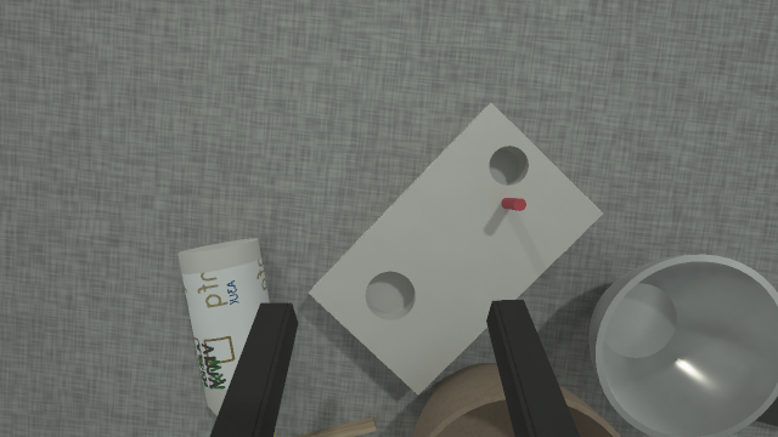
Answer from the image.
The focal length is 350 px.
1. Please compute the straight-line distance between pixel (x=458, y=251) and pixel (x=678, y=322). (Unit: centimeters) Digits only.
20
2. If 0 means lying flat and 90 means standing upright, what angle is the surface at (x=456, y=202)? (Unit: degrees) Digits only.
0
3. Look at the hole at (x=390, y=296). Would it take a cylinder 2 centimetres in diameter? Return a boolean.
True
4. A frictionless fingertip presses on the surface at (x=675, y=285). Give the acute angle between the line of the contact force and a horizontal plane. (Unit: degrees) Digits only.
36
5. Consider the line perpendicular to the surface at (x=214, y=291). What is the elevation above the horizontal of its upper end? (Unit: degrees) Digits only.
80
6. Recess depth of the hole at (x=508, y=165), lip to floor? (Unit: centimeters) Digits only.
2
